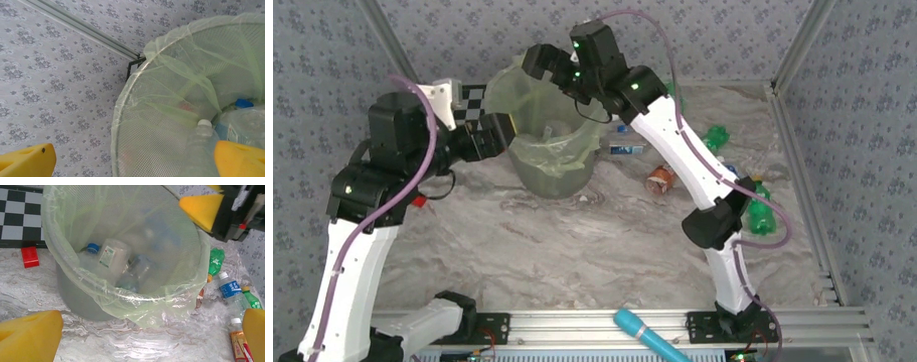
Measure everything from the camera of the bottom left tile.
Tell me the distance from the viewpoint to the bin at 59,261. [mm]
About 211 mm
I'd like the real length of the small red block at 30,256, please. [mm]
About 51 mm
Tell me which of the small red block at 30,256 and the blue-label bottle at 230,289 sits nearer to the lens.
The small red block
